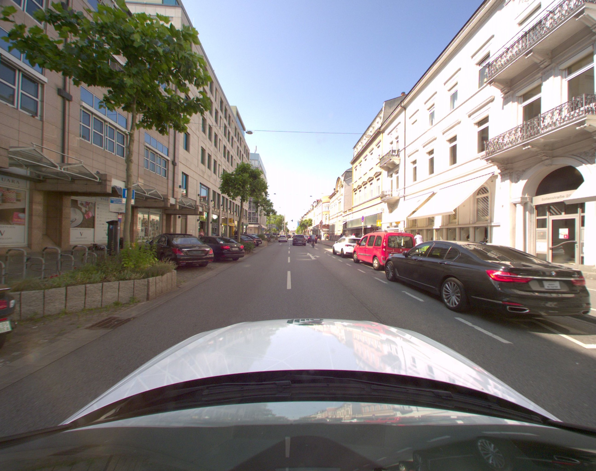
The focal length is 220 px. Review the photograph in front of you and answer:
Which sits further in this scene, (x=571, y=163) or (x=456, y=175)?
(x=456, y=175)

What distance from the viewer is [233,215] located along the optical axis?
159 ft

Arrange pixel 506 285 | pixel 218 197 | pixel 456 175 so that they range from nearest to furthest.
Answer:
pixel 506 285
pixel 456 175
pixel 218 197

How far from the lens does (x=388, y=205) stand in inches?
1005

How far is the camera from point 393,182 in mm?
24246

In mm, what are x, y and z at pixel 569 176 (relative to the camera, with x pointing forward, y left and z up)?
(9566, -11463, 2453)

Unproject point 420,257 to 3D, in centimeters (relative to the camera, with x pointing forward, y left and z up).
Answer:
(588, -313, -61)

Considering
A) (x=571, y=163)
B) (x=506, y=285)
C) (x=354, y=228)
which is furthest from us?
(x=354, y=228)

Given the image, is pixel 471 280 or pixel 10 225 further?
pixel 10 225

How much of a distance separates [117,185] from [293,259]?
10303 millimetres

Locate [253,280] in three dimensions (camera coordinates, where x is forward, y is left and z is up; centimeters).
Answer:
(751, 163, -154)

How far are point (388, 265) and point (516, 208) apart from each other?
8690mm

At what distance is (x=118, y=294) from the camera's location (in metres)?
4.92

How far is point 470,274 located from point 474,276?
8 cm

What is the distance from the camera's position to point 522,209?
10.9m

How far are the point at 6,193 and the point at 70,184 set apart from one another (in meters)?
2.10

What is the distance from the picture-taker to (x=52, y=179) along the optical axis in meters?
10.8

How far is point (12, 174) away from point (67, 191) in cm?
171

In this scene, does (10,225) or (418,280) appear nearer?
(418,280)

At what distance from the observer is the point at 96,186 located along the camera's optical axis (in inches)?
430

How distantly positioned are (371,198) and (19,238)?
31845 millimetres

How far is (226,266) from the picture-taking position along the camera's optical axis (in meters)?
11.1

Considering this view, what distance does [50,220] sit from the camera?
1197 centimetres
